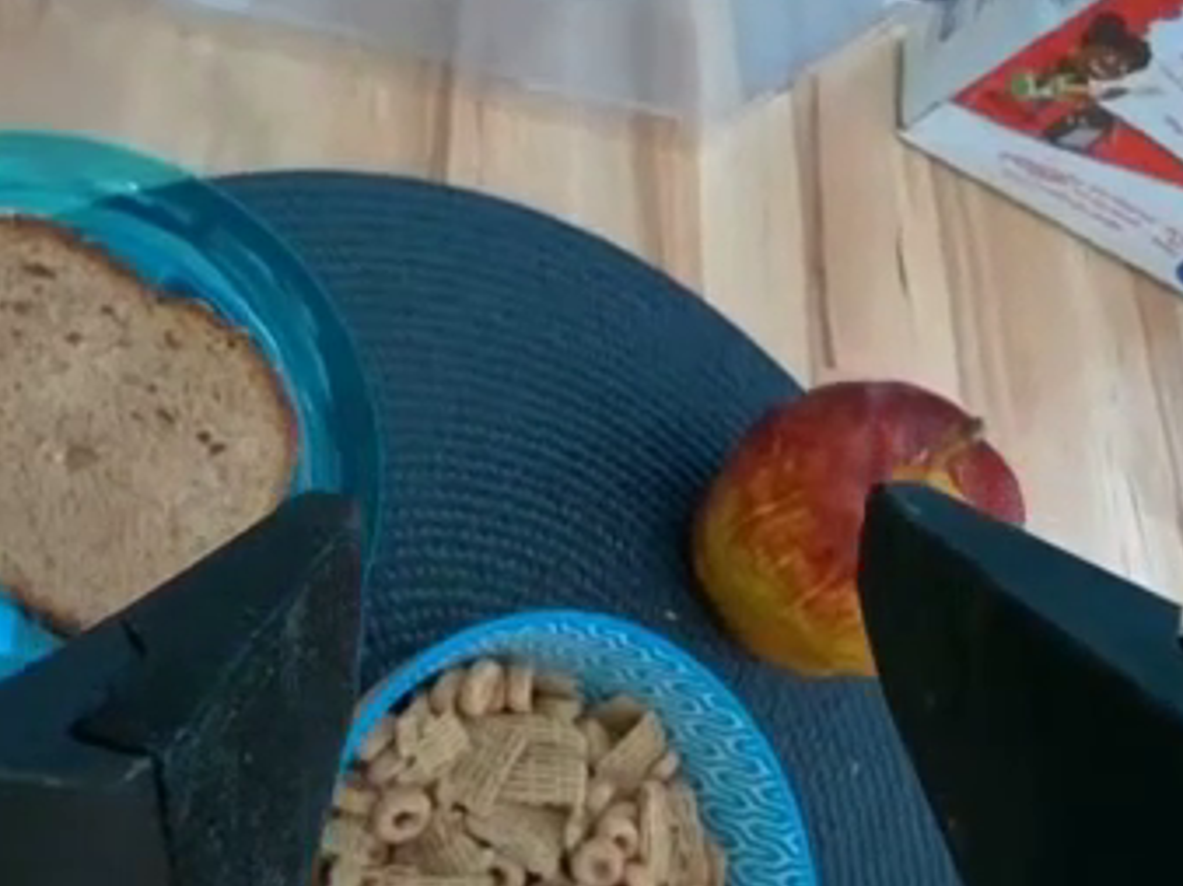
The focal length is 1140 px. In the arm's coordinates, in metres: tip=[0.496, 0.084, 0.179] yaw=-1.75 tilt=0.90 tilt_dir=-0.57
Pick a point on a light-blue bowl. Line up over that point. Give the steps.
Light-blue bowl: at (512, 803)
Going straight down, the gripper lands at: (220, 714)
Gap right in the image ≈ 0.051 m
Gap up in the image ≈ -0.019 m
Image right, in the arm's axes = (cos(yaw), sin(yaw)) = (cos(-1.75), sin(-1.75)) = (-0.178, -0.984)
Image up, in the arm's axes = (-sin(yaw), cos(yaw)) = (0.984, -0.178)
Move = gap right · image right + gap up · image up = 0.051 · (-0.178, -0.984) + (-0.019) · (0.984, -0.178) = (-0.028, -0.047) m
Target = tip + move = (0.496, 0.084) + (-0.028, -0.047) = (0.468, 0.037) m
Length of the move = √((-0.028)² + (-0.047)²) = 0.055 m
Lined up before moving (within 0.02 m)? 0.055 ≥ 0.02, so no
